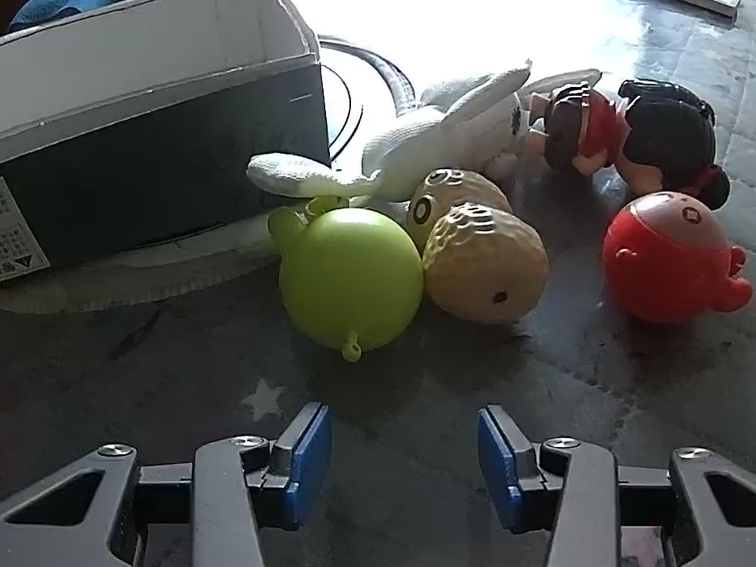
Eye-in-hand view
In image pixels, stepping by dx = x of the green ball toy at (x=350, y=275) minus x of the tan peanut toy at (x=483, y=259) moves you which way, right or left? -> Left
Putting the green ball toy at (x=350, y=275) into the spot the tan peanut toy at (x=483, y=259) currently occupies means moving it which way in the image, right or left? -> Right
